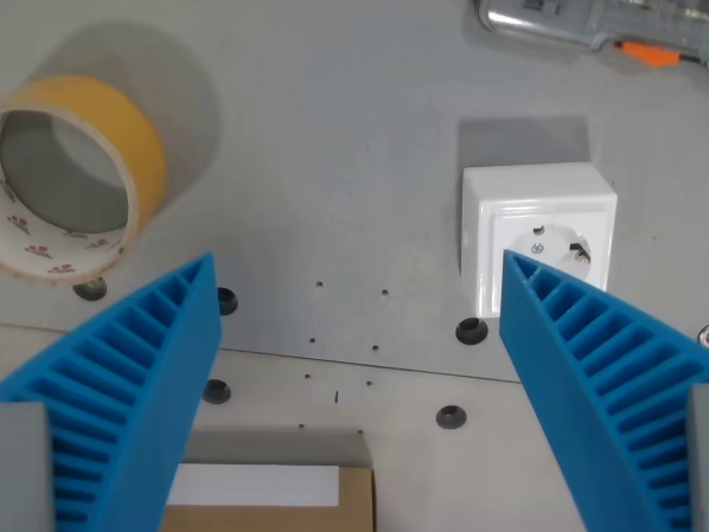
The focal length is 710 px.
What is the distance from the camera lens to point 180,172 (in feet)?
1.186

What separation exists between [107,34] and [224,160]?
77 millimetres

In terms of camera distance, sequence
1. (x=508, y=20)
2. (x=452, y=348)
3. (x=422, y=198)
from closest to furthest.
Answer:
(x=508, y=20) → (x=422, y=198) → (x=452, y=348)

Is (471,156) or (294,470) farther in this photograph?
(294,470)

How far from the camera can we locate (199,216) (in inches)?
14.65

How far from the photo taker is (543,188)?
32.9 centimetres

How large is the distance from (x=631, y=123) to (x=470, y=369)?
0.159m

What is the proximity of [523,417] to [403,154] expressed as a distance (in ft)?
0.592

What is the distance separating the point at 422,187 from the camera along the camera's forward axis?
1.199ft

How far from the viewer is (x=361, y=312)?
1.305 feet

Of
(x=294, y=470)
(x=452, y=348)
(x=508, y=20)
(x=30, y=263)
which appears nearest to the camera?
(x=508, y=20)

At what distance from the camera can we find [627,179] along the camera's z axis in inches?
14.32

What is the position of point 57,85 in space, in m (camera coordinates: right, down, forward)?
(-0.132, -0.080, 0.321)

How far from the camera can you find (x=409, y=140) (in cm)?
35.4

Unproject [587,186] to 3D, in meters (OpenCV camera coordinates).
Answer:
(0.107, -0.036, 0.329)

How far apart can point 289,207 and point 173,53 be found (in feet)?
0.302

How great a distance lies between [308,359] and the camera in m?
0.412

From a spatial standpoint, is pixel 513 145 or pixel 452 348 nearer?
pixel 513 145

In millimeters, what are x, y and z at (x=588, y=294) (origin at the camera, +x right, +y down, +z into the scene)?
(40, 5, 122)

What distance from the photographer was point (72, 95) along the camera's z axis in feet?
1.029

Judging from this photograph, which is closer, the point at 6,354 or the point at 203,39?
the point at 203,39

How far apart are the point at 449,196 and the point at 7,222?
0.714 feet

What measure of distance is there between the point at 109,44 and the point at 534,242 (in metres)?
0.219
